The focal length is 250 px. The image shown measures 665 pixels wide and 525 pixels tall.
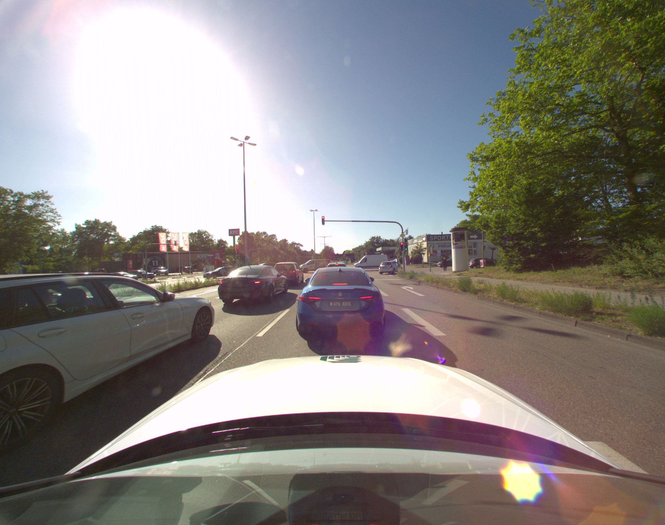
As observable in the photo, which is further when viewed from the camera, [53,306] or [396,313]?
[396,313]

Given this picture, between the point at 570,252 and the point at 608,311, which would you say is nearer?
the point at 608,311

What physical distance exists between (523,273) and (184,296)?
16703 mm

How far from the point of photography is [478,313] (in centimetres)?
723

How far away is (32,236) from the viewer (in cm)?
2211

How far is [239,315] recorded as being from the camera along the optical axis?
24.3 ft

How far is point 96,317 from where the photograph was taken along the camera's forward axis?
9.36 feet

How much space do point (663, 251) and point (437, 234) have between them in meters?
47.9

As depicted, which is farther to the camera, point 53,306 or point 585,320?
point 585,320

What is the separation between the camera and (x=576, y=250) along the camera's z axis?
1178 centimetres

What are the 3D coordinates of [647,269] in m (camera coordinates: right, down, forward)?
(11.11, 0.30, 8.90)

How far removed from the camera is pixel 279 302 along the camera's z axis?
9.41 meters

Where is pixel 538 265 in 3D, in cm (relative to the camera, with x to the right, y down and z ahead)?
(1142, 28, 1414)

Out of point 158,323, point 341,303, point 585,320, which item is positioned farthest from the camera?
point 585,320

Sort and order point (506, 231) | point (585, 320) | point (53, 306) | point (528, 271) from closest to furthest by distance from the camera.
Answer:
point (53, 306) → point (585, 320) → point (528, 271) → point (506, 231)

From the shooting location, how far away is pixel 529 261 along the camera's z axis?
14.7 meters

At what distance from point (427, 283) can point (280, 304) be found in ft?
33.0

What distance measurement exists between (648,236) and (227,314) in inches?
600

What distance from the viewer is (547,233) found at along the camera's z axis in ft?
41.7

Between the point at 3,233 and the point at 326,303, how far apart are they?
104ft

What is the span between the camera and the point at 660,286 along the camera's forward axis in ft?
25.8

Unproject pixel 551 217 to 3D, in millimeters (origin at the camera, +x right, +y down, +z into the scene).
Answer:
(11225, -2247, 13051)

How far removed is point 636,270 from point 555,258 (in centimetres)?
549
